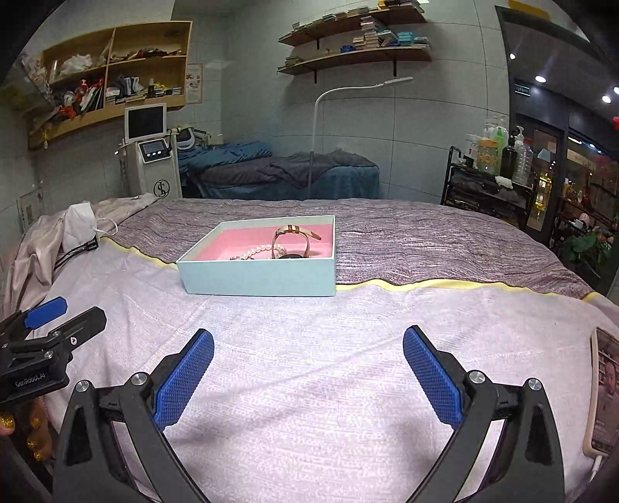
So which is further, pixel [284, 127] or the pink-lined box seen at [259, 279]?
pixel [284, 127]

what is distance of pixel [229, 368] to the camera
180mm

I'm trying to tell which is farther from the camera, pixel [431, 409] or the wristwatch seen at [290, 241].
the wristwatch seen at [290, 241]

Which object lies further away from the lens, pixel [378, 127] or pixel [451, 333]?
pixel [378, 127]

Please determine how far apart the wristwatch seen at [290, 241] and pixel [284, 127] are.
1922mm

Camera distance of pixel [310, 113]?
1659mm

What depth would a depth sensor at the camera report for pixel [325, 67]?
1349mm

